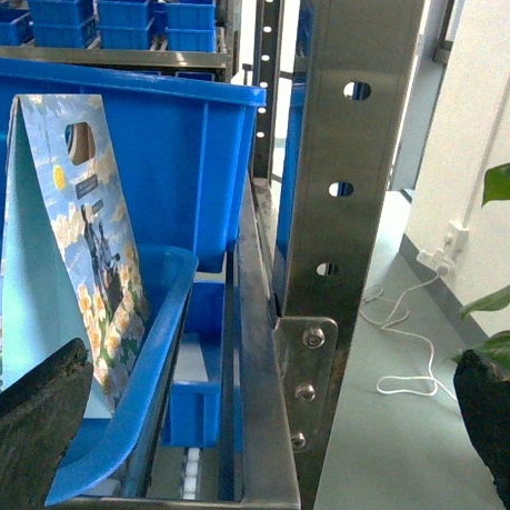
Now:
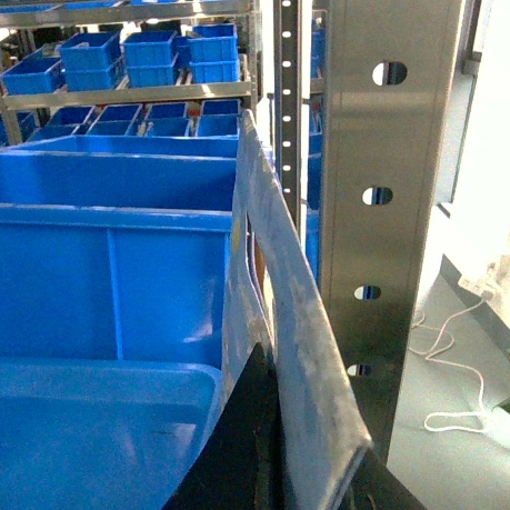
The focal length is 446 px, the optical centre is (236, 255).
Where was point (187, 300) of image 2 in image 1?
[158, 178]
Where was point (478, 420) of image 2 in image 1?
[426, 384]
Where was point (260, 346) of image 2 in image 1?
on the gripper
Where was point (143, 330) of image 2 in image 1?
hidden
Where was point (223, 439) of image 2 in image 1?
on the gripper
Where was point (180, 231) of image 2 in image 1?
[156, 99]
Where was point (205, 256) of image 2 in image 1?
[180, 128]
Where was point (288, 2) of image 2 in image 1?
out of view
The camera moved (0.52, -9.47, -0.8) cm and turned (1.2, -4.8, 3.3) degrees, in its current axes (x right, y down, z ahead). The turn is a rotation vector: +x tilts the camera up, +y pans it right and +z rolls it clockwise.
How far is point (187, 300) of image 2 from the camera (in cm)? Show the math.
In image 1: (158, 178)
Lens distortion: small
Corrected for the turn = (158, 178) rotated by (-1.2, 4.8, -3.3) degrees = (192, 192)
Shift in y = 192 − 300 = -108 px
Pixels from centre = 192 − 255 = -63 px
Depth = (focal length × move down − pixels from centre × move ahead) ÷ shift = (446 × (-9.47) − (-63) × (-0.8)) ÷ (-108) = (-4223.62 − 50.4) ÷ (-108) = -4274.02 ÷ (-108) = 39.6 cm
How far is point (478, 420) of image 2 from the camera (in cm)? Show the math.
In image 1: (426, 384)
Lens distortion: small
Corrected for the turn = (426, 384) rotated by (-1.2, 4.8, -3.3) degrees = (481, 387)
Shift in y = 387 − 420 = -33 px
Pixels from centre = 387 − 255 = 132 px
Depth = (focal length × move down − pixels from centre × move ahead) ÷ shift = (446 × (-9.47) − 132 × (-0.8)) ÷ (-33) = (-4223.62 − (-105.6)) ÷ (-33) = -4118.02 ÷ (-33) = 124.8 cm
